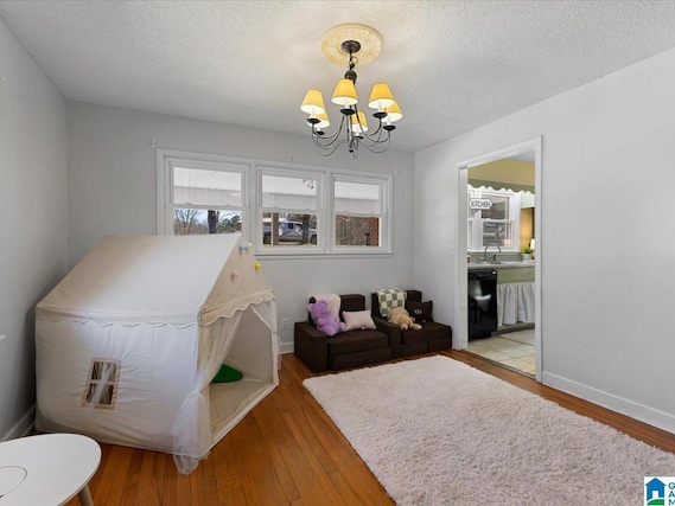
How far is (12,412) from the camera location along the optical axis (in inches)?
85.8

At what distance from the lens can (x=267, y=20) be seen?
2028 millimetres

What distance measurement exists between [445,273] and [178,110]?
3.66 metres

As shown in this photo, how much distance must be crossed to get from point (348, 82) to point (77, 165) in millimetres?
2863

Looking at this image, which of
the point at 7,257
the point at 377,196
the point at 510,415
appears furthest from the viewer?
the point at 377,196

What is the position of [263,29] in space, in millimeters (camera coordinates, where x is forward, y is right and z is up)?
(2108, -469, 1436)

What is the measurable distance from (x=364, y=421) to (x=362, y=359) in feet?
3.85

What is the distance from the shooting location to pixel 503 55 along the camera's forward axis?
240 cm

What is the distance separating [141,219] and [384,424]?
10.2 feet

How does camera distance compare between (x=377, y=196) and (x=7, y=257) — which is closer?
(x=7, y=257)

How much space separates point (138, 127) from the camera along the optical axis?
3.44 meters

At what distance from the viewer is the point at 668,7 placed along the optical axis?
6.25ft

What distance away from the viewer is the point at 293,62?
8.16 feet

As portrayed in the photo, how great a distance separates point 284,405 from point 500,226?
15.4 feet

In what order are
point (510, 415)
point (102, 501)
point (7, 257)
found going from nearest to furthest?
1. point (102, 501)
2. point (7, 257)
3. point (510, 415)

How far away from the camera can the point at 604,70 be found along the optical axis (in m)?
2.58

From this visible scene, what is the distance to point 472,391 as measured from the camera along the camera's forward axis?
9.62 ft

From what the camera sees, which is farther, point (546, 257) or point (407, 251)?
point (407, 251)

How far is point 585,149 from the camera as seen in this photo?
2.80 m

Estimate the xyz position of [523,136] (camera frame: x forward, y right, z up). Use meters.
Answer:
(3.33, 1.90, 1.19)

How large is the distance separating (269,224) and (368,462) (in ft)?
9.26

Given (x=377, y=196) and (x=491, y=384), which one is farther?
(x=377, y=196)

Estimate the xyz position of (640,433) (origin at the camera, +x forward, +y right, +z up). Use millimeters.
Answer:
(2301, 2142, -1275)
